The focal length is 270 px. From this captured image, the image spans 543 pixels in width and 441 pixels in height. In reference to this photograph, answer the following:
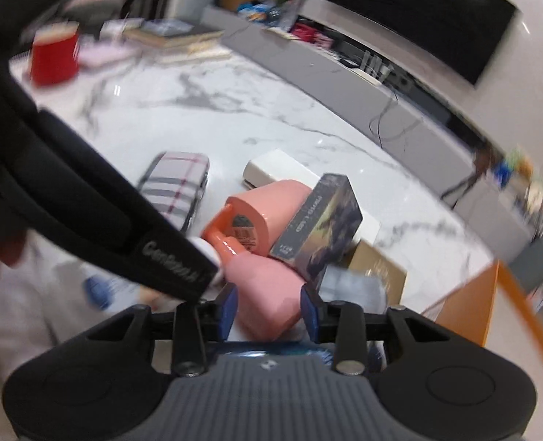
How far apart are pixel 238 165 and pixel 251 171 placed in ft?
0.127

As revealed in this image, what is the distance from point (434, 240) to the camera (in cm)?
37.1

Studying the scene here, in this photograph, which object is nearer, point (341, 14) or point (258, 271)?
point (258, 271)

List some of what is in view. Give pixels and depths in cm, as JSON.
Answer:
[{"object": "pink pump bottle", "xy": [268, 293], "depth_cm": 17.7}]

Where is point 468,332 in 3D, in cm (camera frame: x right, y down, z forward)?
(12.6, 7.1, 13.1)

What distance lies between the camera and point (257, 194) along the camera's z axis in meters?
0.222

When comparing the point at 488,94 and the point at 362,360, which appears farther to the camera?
the point at 488,94

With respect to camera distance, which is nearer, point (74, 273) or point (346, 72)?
point (74, 273)

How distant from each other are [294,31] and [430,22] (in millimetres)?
1044

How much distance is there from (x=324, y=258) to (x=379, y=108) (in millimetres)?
1588

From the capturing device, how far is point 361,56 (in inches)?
62.73

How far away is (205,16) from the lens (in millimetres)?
1982

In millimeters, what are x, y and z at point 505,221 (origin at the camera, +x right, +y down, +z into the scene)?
(1395, -1, 1197)

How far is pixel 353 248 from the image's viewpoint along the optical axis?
24.8 centimetres

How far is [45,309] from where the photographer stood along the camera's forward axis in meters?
0.143

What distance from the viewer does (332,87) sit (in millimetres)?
1624

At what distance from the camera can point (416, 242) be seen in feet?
1.144

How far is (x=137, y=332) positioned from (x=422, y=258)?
358 mm
